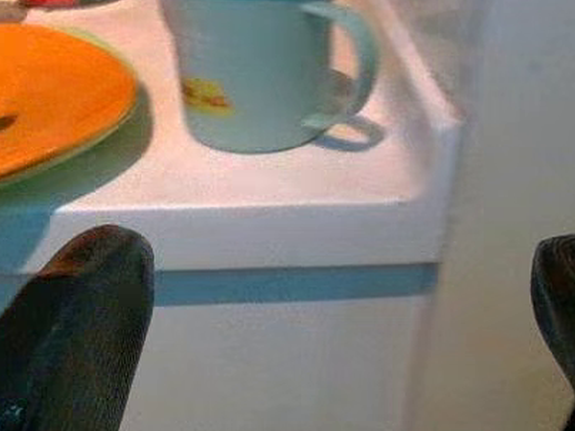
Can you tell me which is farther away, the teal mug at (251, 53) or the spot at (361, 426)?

spot at (361, 426)

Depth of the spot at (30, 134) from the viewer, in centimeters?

26.4

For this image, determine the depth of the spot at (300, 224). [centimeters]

24.9

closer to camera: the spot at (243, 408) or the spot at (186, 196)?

spot at (186, 196)

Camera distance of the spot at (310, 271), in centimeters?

27.4

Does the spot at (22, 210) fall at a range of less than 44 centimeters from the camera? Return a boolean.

true

